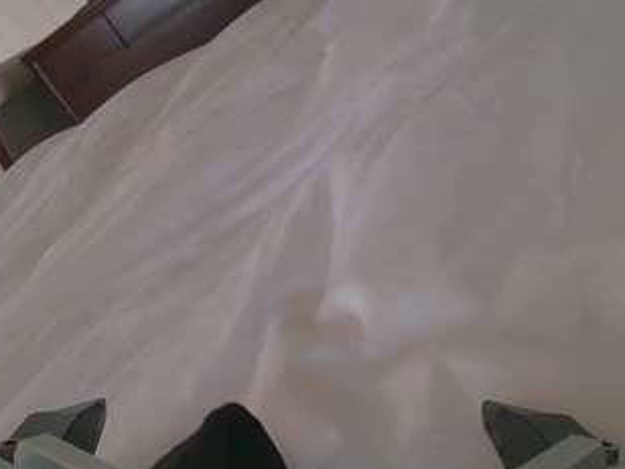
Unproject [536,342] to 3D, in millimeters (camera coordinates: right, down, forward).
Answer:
(61, 30, 224)

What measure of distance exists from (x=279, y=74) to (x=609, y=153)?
494mm

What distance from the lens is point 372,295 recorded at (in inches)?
11.63

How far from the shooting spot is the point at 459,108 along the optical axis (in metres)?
0.359

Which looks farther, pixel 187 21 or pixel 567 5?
pixel 187 21

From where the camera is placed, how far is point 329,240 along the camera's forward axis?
0.356 metres

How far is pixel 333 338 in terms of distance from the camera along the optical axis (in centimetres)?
29.1

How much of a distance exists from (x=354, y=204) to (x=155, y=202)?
0.942ft

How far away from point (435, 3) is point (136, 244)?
0.287 m

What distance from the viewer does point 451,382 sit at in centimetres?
23.2

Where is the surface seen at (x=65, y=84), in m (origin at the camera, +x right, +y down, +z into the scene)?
(-1.003, -0.611, 3.170)

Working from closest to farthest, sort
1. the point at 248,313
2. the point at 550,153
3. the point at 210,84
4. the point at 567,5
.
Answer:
the point at 550,153 < the point at 248,313 < the point at 567,5 < the point at 210,84

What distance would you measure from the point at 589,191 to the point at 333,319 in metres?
0.101

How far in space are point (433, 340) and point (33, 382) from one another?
284mm

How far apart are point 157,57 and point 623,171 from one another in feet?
9.859

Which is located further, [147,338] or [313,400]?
[147,338]

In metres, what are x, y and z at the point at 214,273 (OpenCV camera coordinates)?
(-0.054, 0.021, 0.435)

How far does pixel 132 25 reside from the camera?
3.055 m

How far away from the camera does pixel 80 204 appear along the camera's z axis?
80.7 cm

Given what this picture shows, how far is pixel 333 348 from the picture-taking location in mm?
287

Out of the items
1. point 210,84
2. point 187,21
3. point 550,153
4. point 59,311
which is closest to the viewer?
point 550,153

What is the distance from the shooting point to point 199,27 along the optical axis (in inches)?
119.90

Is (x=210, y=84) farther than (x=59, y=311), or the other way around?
(x=210, y=84)
